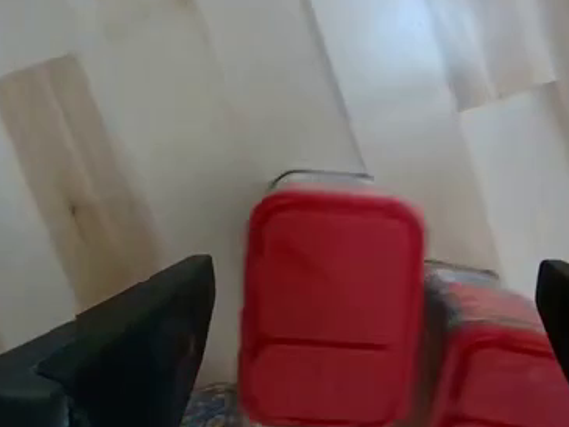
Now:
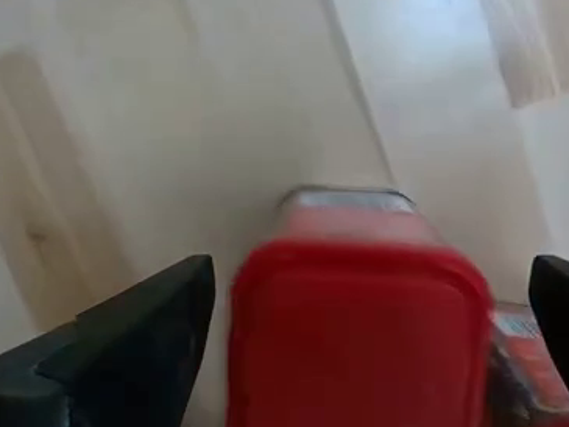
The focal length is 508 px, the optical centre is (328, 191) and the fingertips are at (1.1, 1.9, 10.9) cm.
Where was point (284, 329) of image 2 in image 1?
[283, 253]
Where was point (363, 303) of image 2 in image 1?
[338, 234]
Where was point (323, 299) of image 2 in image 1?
[310, 232]
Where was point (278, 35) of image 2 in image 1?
[274, 50]
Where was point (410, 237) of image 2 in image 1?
[371, 197]
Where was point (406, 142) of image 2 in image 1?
[374, 137]
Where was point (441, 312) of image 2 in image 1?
[393, 239]
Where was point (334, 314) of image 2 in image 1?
[318, 241]
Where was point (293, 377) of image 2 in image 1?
[290, 288]
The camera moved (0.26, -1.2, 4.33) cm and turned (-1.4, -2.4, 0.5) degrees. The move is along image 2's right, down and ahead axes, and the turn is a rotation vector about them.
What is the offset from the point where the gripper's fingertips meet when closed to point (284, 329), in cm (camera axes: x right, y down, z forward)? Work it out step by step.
Match in image 1: (283, 253)
Lens distortion: small
Corrected for the turn = (283, 253) rotated by (1.4, 2.4, -0.5) degrees = (305, 241)
Parallax in y = 241 - 329 = -88 px
Pixels from centre = 241 - 191 = 50 px
Depth = (focal length × move down - pixels from centre × move ahead) / parallax = (508 × (-1.2) - 50 × 4.33) / (-88) = (-609.6 - 216.5) / (-88) = -826.1 / (-88) = 9.4 cm
Right of the camera = (x - centre x) × depth / focal length = (284 - 328) × 9.4 / 508 = -0.8 cm
Down from the camera = (y - centre y) × depth / focal length = (329 - 191) × 9.4 / 508 = 2.6 cm
Offset = (right, down, depth) - fingertips = (-0.8, 2.6, 9.4) - (1.1, 1.9, 10.9) = (-1.9, 0.7, -1.5) cm
Between the fingers? yes
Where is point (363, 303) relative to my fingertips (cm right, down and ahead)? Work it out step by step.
Match in image 1: (338, 234)
Lens distortion: small
Corrected for the turn = (338, 234) rotated by (1.4, 2.4, -0.5) degrees = (360, 221)
Parallax in y = 221 - 303 = -82 px
Pixels from centre = 221 - 191 = 30 px
Depth = (focal length × move down - pixels from centre × move ahead) / parallax = (508 × (-1.2) - 30 × 4.33) / (-82) = (-609.6 - 129.9) / (-82) = -739.5 / (-82) = 9.0 cm
Right of the camera = (x - centre x) × depth / focal length = (363 - 328) × 9.0 / 508 = 0.6 cm
Down from the camera = (y - centre y) × depth / focal length = (303 - 191) × 9.0 / 508 = 2.0 cm
Offset = (right, down, depth) - fingertips = (0.6, 2.0, 9.0) - (1.1, 1.9, 10.9) = (-0.5, 0.1, -1.9) cm
Between the fingers? yes
